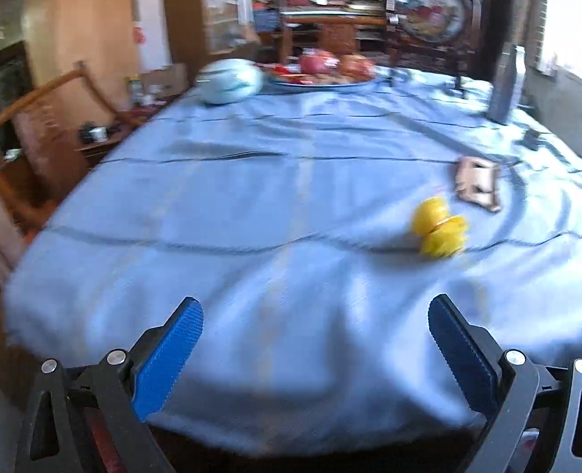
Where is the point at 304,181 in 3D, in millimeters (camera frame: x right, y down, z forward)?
(14, -61, 307)

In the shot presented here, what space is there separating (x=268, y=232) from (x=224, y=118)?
325mm

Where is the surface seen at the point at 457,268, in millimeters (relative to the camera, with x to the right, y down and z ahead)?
(139, 29, 203)

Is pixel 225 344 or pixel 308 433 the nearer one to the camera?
pixel 308 433

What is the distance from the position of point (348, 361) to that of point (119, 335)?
0.161m

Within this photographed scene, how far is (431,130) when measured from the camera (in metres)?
0.386

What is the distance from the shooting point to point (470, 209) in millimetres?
254

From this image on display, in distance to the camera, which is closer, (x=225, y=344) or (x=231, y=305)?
(x=225, y=344)

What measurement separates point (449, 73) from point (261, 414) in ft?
2.692

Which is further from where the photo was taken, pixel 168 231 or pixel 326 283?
pixel 168 231

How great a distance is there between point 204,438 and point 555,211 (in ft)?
1.444

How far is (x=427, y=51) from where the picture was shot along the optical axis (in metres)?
0.547

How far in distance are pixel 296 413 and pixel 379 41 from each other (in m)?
4.628

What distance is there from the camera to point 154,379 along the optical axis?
6.9cm

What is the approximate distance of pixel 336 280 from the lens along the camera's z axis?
202 mm

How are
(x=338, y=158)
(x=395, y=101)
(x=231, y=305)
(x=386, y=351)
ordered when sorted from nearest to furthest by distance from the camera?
1. (x=386, y=351)
2. (x=231, y=305)
3. (x=338, y=158)
4. (x=395, y=101)

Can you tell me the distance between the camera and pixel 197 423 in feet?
0.455

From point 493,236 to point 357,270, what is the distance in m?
0.153

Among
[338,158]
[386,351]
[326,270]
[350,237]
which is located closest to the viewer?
[386,351]

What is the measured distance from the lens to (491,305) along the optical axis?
0.167 meters

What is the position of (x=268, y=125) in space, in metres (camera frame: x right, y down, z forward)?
(-0.039, -0.180, 0.427)

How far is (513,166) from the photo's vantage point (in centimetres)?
30.3

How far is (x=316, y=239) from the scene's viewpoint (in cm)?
24.1
